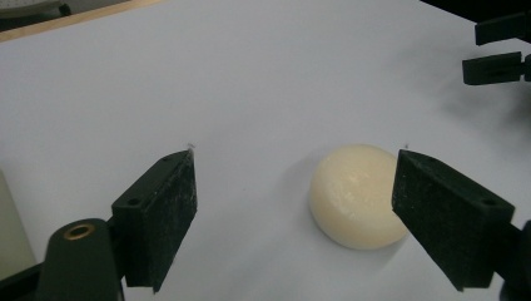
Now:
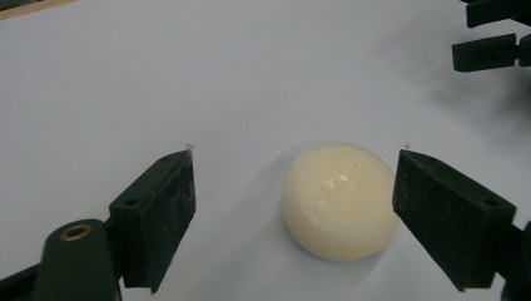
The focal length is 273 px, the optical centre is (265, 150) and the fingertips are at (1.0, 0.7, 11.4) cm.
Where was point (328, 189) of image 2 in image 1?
[353, 183]
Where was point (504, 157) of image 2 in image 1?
[508, 163]
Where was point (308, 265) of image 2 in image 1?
[333, 254]
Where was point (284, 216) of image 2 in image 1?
[313, 209]
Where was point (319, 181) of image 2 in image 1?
[346, 177]
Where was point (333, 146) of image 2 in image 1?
[356, 147]
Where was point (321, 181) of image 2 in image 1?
[347, 177]
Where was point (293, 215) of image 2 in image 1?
[323, 206]
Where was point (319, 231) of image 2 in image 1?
[348, 219]
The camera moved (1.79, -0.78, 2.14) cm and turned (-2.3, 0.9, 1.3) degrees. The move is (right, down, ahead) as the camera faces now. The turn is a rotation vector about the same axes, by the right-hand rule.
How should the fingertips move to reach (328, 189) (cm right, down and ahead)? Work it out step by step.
In image 1: (353, 183)
Lens distortion: small
Corrected for the turn = (353, 183) rotated by (2.3, -0.9, -1.3) degrees = (349, 170)
Shift in x = 349 − 328 = 21 px
Pixels from centre = 349 − 265 = 84 px
Depth = (focal length × move right − pixels from centre × move ahead) ÷ shift = (273 × 1.79 − 84 × 2.14) ÷ 21 = (488.67 − 179.76) ÷ 21 = 308.91 ÷ 21 = 14.7 cm
Right of the camera = (x − centre x) × depth ÷ focal length = (328 − 265) × 14.7 ÷ 273 = 3.4 cm
Down from the camera = (y − centre y) × depth ÷ focal length = (189 − 150) × 14.7 ÷ 273 = 2.1 cm
Offset = (right, down, depth) − fingertips = (3.4, 2.1, 14.7) − (1.0, 0.7, 11.4) = (2.4, 1.4, 3.3) cm
Would the fingertips close on that exact spot? no
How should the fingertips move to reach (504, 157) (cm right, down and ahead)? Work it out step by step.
In image 1: (508, 163)
Lens distortion: small, but the shift is too small to rely on once the turn is undone
Depth ≈ 20.7 cm
Right of the camera ≈ 18.3 cm
Down from the camera ≈ 0.5 cm
Offset = (right, down, depth) − fingertips = (18.3, 0.5, 20.7) − (1.0, 0.7, 11.4) = (17.3, -0.2, 9.3) cm
Would the fingertips close on that exact spot? no
